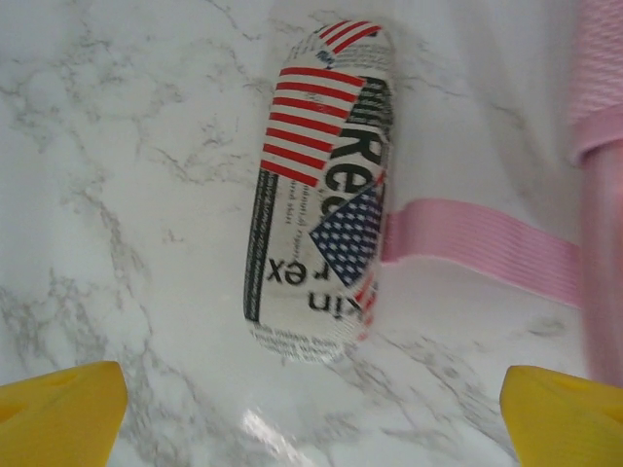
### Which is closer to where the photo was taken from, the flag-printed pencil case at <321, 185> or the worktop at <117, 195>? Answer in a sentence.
The flag-printed pencil case is closest.

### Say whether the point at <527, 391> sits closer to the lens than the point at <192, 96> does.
Yes

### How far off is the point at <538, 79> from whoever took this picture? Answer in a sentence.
It's 18cm away.

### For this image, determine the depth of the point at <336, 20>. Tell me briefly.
Roughly 21cm.

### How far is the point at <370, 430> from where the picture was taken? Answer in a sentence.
Its depth is about 18cm.

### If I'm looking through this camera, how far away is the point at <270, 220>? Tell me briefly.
Depth: 17cm.

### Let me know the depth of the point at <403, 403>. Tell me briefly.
Roughly 17cm from the viewpoint.

